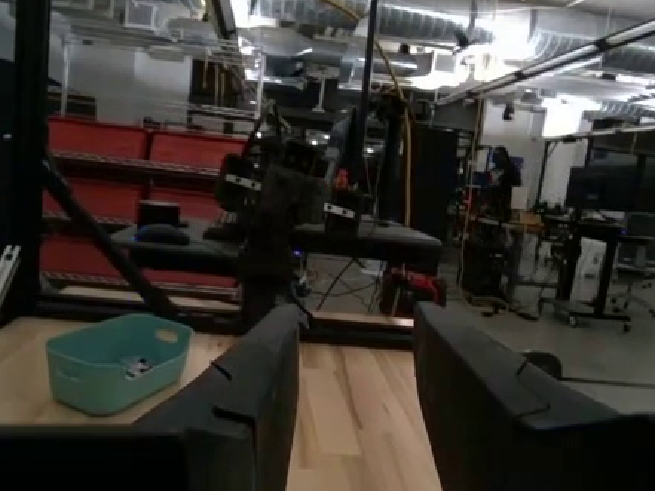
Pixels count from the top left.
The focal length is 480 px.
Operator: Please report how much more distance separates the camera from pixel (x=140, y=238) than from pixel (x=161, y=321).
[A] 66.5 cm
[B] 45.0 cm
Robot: [B] 45.0 cm
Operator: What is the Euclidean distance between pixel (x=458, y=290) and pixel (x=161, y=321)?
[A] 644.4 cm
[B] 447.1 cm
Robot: [B] 447.1 cm
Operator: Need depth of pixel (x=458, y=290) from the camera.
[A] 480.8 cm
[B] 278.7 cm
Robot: [A] 480.8 cm
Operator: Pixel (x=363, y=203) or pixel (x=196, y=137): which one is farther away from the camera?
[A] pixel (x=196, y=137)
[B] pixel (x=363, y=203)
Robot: [A] pixel (x=196, y=137)
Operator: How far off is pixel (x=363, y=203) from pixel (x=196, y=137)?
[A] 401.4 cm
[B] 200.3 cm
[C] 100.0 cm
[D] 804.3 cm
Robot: [B] 200.3 cm
